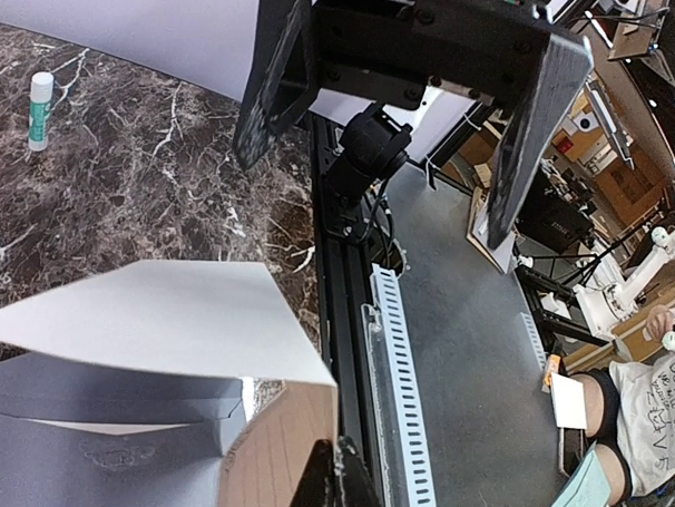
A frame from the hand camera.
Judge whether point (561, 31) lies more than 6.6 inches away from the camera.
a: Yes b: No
b
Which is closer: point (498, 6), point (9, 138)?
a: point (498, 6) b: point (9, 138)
a
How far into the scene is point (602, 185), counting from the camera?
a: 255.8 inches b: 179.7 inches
b
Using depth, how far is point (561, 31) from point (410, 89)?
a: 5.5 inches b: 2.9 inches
b
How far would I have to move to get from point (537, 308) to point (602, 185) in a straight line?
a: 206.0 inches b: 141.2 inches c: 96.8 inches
a
